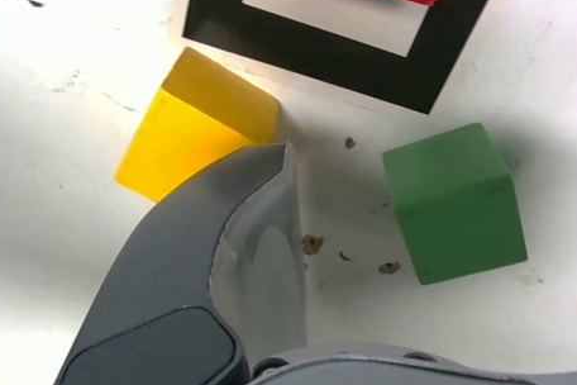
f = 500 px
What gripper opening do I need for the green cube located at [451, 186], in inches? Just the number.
1.5
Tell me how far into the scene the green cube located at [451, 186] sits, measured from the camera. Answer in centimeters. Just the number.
16.6
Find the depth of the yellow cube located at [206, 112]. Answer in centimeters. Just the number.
15.4
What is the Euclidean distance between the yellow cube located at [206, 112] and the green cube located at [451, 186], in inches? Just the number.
3.3
